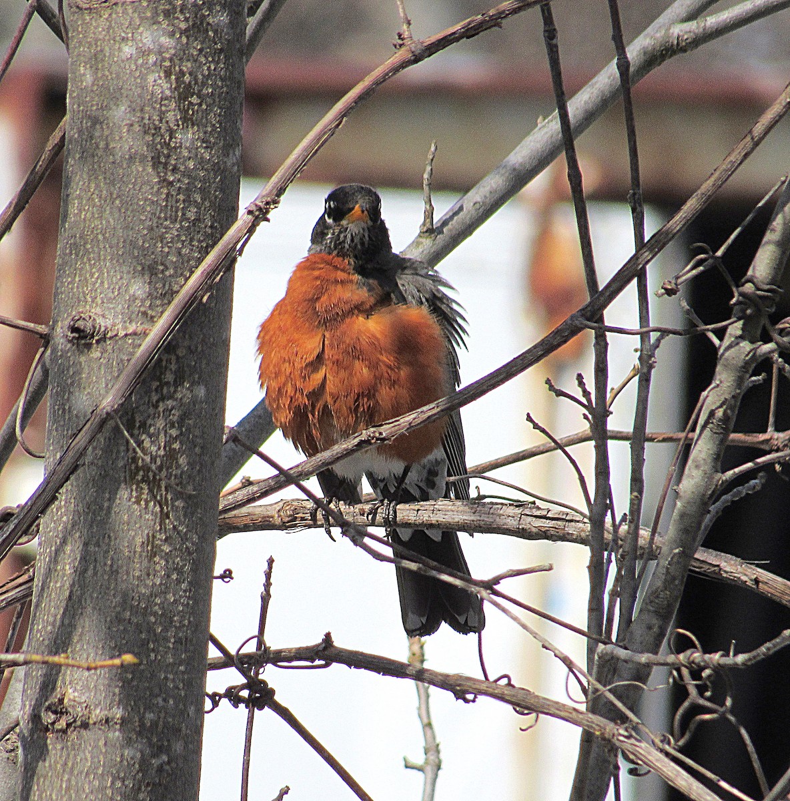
- How wide is the american robin @ column 369, row 379 where the fingers would close on it, in metres? Roughly is fine.
- roughly 0.09 m
